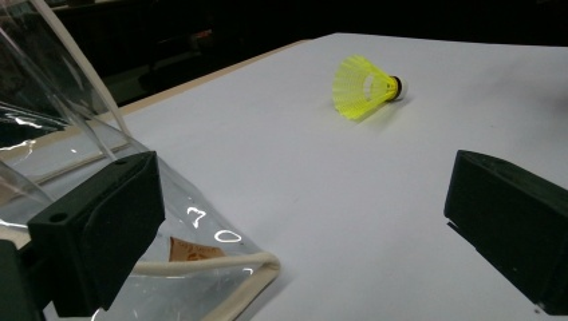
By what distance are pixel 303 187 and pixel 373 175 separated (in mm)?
57

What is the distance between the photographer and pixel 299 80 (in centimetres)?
41.9

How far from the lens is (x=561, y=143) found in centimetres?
24.2

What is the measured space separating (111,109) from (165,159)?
3.06 inches

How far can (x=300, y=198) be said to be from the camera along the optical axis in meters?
0.218

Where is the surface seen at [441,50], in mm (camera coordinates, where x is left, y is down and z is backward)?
(-258, -182, -473)

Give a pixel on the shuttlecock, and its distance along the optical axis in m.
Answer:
(365,87), 0.326 m

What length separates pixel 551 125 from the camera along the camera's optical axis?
0.875 ft

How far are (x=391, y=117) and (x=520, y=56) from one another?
26.6 centimetres

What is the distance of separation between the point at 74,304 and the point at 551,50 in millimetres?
590

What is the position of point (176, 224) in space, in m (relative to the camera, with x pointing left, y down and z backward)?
(0.076, 0.045, -0.205)

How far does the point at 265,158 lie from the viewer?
0.266 metres

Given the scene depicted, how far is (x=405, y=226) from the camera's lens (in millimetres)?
187

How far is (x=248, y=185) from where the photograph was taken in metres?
0.236

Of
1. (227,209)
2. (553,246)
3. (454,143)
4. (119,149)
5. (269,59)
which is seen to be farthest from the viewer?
(269,59)

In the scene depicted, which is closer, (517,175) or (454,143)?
(517,175)

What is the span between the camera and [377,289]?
155mm

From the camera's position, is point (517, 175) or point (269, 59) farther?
point (269, 59)
